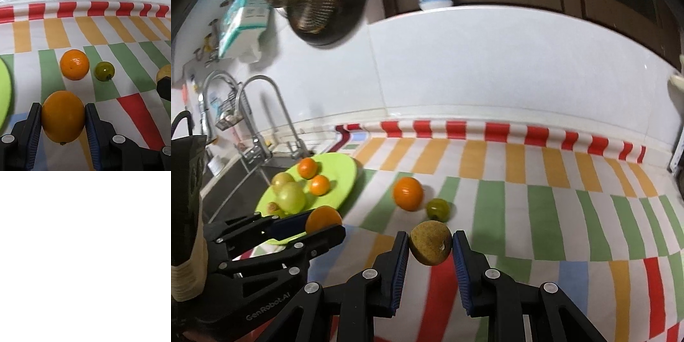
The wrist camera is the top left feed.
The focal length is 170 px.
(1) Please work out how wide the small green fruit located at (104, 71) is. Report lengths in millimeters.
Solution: 30
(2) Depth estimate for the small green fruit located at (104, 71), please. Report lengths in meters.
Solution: 0.223
